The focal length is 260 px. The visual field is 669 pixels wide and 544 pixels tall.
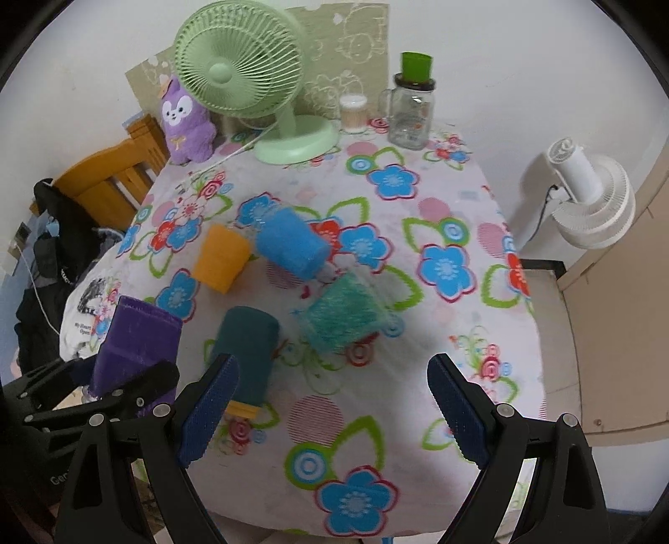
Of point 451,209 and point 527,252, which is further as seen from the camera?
point 527,252

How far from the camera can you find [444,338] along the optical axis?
26.8cm

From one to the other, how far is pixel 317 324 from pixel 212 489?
0.792 feet

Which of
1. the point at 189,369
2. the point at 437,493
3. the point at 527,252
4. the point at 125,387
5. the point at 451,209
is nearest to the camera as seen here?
the point at 125,387

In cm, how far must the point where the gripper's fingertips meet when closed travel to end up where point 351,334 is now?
10.7

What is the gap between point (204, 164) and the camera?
18.61 inches

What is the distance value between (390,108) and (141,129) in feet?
1.899

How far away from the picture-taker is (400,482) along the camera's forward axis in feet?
0.665

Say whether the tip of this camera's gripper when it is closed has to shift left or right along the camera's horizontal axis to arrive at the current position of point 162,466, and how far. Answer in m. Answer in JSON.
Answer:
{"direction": "left", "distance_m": 0.047}

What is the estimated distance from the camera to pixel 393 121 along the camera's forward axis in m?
0.387

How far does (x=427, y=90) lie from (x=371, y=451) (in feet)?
1.660

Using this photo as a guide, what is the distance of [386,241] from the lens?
332mm

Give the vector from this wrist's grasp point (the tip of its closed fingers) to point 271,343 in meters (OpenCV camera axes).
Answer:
(-0.063, 0.021, 0.123)

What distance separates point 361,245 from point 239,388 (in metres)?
0.227

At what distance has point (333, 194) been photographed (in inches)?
14.99

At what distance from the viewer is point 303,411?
24.9 cm

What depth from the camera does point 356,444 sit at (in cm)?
22.8

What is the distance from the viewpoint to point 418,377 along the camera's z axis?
0.829 feet

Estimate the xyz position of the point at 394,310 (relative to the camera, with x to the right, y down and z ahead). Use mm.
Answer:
(71, 28, 289)

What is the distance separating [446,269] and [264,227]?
0.748ft

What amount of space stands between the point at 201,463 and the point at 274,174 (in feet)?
1.504

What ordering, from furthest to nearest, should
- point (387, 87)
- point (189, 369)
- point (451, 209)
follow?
point (387, 87) → point (451, 209) → point (189, 369)

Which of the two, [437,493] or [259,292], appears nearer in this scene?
[437,493]

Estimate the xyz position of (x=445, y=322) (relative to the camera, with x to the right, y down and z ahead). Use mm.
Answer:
(130, 42, 276)

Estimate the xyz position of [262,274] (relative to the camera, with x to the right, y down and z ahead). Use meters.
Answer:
(-0.092, -0.016, 0.328)

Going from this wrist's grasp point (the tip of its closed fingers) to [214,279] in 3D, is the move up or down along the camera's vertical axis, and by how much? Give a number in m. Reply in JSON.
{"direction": "up", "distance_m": 0.045}

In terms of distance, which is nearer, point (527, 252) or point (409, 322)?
point (409, 322)
